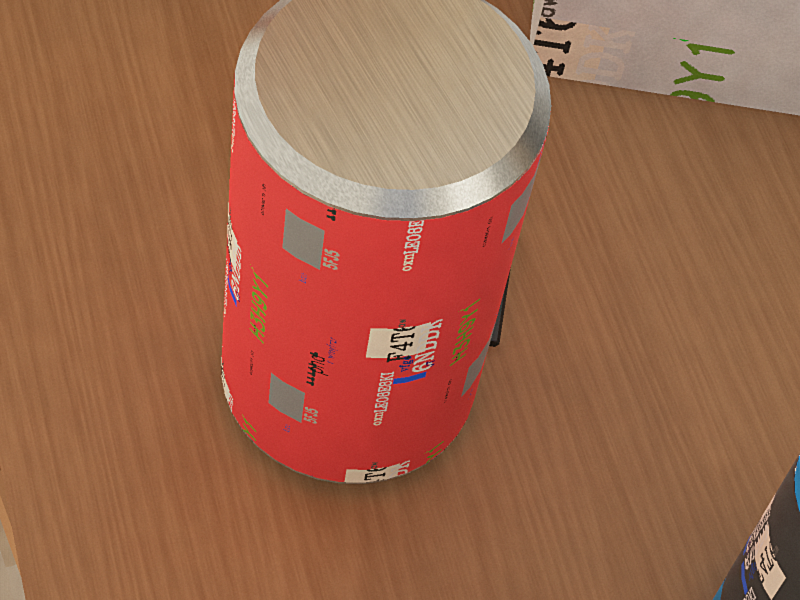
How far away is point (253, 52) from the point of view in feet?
1.247

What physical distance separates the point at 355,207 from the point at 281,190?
0.056 feet

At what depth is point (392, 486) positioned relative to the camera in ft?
1.526

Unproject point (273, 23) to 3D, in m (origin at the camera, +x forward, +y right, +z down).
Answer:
(0.384, -0.026, -0.057)

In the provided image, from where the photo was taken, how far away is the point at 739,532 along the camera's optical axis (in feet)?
1.536

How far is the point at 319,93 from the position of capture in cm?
37.5

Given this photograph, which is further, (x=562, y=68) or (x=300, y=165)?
(x=562, y=68)

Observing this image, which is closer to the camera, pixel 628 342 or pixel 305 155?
pixel 305 155

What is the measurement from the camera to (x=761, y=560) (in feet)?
1.340

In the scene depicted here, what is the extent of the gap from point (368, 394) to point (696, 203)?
5.72 inches

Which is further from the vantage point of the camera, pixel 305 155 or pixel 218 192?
pixel 218 192

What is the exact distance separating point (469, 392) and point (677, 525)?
6.5 centimetres

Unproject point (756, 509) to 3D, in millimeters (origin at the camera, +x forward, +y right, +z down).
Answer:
(472, 91, 54)

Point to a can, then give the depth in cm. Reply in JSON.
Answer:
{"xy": [373, 225], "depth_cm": 36.7}

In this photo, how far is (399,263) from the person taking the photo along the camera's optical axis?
1.241 feet

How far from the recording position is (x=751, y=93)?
0.540 metres

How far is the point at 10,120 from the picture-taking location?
51.5 cm

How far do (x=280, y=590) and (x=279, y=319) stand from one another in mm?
76
